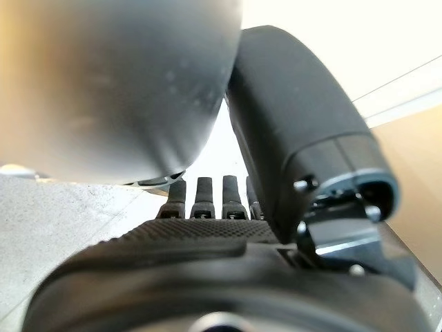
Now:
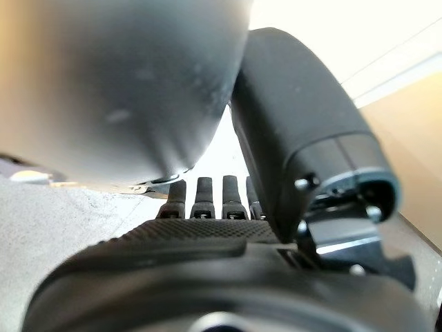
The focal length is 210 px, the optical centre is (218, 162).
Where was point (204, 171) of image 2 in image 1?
[205, 170]
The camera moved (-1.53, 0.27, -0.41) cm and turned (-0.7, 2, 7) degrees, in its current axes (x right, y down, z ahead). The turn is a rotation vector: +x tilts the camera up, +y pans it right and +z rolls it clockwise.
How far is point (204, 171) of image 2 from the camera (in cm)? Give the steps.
Match in image 1: (205, 170)
Lens distortion: small
With the camera's turn undone = (205, 170) rotated by (0.7, -2, -7) degrees = (199, 169)
Disparity in x = 199 - 204 = -5 px, too small to triangulate
Depth by eye ≈ 57.4 cm
